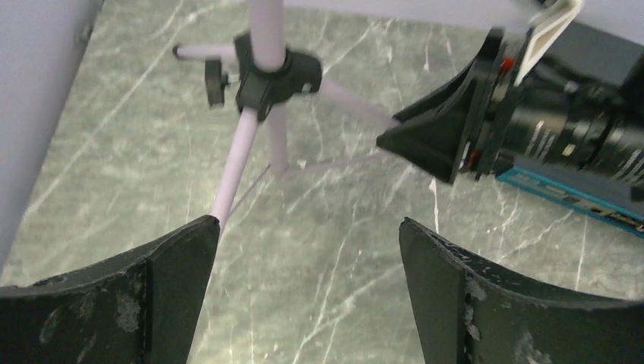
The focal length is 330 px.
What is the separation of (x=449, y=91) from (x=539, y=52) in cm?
8.6

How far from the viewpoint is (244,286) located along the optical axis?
380 millimetres

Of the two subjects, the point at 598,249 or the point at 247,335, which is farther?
the point at 598,249

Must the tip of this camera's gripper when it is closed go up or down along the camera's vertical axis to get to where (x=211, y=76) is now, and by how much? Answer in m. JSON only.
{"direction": "up", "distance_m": 0.088}

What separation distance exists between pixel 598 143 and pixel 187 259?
258 mm

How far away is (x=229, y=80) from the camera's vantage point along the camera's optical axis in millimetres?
219

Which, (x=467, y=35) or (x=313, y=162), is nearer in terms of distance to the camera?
(x=313, y=162)

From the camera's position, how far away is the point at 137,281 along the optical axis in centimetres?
8.3

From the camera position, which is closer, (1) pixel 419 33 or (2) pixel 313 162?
(2) pixel 313 162

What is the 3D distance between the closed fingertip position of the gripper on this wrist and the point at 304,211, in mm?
267

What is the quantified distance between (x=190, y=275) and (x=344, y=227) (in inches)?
12.08

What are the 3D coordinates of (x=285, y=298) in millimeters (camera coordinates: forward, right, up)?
(380, -41, -133)

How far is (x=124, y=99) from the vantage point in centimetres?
44.6

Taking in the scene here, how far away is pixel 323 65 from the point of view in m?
0.492

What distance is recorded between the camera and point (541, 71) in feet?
0.763

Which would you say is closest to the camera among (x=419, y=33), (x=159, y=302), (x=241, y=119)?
(x=159, y=302)

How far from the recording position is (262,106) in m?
0.205

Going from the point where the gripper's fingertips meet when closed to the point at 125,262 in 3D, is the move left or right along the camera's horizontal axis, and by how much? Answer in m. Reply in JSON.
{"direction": "left", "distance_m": 0.048}

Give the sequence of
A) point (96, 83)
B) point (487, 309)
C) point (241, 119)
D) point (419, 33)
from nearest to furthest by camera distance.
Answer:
point (487, 309), point (241, 119), point (96, 83), point (419, 33)

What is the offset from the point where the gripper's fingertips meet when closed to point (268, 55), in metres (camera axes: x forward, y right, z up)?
(0.043, -0.025, 0.093)

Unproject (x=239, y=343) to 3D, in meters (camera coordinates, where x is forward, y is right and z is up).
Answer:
(0.360, -0.090, -0.176)

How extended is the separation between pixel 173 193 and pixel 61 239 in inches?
5.30

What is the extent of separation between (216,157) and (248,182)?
2.18 inches

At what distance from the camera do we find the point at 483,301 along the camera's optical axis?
0.238 ft

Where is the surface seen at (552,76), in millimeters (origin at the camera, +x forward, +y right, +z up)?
(230, 164, 77)

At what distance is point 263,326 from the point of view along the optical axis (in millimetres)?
368

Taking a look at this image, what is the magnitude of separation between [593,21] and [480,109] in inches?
19.15
